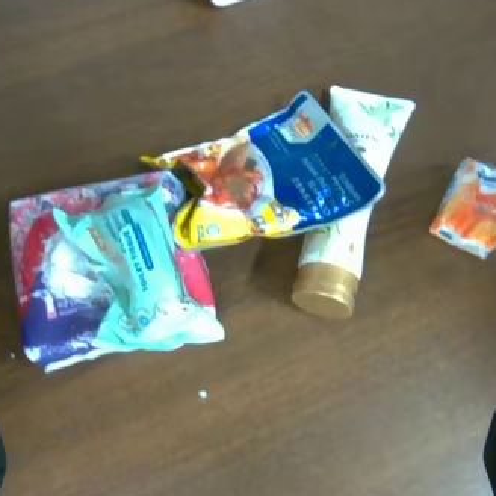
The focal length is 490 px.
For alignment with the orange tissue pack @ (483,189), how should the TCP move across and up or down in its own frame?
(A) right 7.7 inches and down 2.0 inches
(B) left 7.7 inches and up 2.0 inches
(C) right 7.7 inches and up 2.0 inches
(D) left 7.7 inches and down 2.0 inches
A
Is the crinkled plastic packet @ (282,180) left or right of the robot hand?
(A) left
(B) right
B
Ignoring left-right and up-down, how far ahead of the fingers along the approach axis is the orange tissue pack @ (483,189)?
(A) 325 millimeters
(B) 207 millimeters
A
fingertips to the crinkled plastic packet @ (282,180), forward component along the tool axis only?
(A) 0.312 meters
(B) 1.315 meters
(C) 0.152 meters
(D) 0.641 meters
A
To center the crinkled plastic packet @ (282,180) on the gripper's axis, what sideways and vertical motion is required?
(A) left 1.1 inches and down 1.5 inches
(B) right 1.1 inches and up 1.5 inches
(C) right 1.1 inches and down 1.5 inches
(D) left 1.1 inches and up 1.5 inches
C
